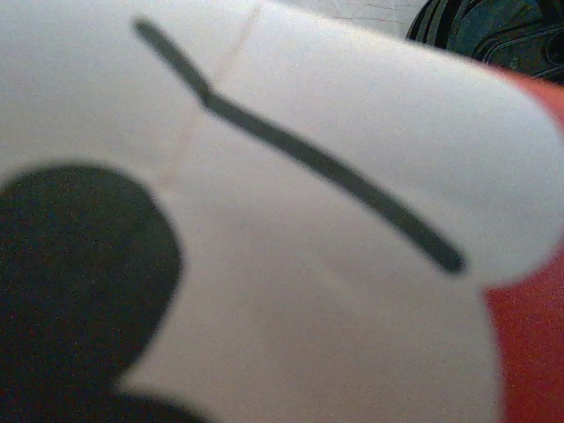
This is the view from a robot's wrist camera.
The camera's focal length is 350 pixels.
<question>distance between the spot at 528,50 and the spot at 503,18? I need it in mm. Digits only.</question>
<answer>18</answer>
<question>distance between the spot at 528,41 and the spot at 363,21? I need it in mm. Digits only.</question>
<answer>74</answer>
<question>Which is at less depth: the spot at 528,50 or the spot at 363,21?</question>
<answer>spot at 528,50</answer>
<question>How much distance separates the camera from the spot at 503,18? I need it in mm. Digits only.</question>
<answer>143</answer>
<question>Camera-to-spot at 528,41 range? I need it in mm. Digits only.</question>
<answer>146</answer>
